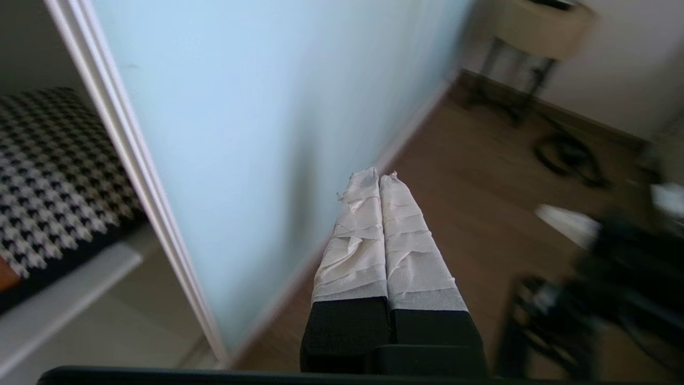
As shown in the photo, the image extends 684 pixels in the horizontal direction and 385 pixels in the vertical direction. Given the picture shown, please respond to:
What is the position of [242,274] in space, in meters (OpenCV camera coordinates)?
(-0.200, 0.153, 0.688)

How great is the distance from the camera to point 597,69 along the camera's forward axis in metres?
1.99

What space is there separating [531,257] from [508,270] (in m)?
0.14

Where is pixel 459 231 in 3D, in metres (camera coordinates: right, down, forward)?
(0.505, 0.148, 1.502)

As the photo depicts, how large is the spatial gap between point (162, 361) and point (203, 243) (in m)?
0.57

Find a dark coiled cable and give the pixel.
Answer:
(569, 155)

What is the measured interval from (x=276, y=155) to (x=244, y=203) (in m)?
0.10

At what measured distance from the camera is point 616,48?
1.89m

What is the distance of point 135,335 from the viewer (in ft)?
3.02

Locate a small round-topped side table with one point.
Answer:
[539,24]

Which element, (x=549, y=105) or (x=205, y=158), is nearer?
(x=205, y=158)

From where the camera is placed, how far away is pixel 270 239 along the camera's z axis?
0.74 meters

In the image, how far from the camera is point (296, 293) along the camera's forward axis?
108.5cm

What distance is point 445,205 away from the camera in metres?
1.59

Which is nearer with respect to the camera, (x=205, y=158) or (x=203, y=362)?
(x=205, y=158)

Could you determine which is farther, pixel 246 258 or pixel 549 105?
pixel 549 105

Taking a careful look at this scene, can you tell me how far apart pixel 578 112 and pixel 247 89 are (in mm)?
2421

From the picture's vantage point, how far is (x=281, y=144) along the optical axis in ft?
1.95

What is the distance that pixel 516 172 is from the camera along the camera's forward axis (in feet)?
5.97
